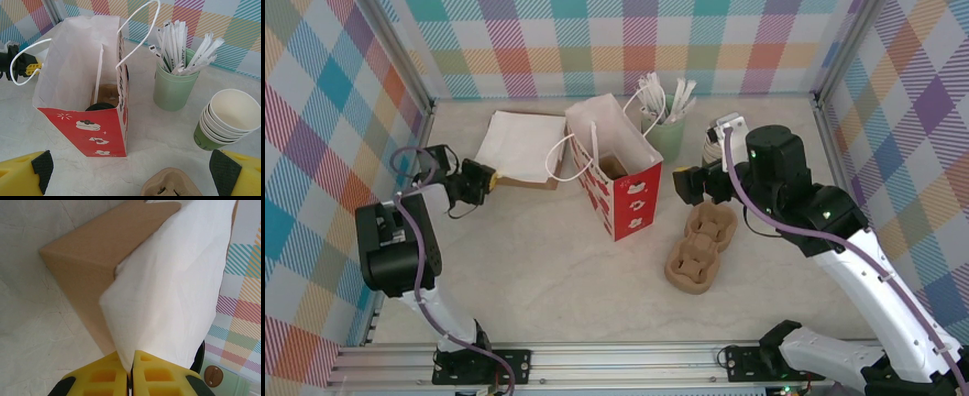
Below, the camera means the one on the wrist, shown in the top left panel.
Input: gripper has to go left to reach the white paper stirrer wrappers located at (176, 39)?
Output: no
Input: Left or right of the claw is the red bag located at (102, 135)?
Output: left
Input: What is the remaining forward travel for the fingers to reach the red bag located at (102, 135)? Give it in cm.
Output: 16.4 centimeters
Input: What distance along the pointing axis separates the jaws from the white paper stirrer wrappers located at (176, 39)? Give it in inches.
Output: 13.6 inches
